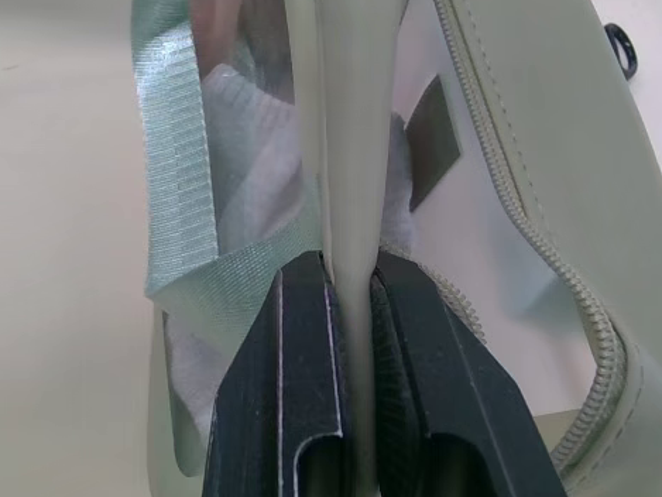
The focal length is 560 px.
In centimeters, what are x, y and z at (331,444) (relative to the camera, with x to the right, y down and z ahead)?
(0.0, 2.0, 5.9)

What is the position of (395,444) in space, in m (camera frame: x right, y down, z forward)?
(0.007, 0.023, 0.066)

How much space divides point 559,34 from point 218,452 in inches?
4.47

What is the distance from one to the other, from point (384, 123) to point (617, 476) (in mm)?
66

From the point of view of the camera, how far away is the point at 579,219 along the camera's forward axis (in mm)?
108

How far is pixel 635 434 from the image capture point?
90 mm

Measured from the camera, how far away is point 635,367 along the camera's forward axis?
0.091 m

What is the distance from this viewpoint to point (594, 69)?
124 millimetres

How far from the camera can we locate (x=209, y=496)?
0.055 meters

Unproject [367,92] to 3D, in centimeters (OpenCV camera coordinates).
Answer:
(0.5, -2.4, 8.5)

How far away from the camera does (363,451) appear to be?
72 millimetres

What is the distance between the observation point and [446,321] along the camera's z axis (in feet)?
0.235

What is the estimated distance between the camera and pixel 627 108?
0.123m

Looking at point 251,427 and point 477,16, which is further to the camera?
point 477,16

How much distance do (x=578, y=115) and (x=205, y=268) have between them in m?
0.084

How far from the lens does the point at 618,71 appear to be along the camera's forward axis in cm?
12.7

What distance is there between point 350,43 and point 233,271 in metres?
0.052

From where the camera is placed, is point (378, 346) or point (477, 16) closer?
point (378, 346)

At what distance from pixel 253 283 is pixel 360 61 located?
0.049 metres
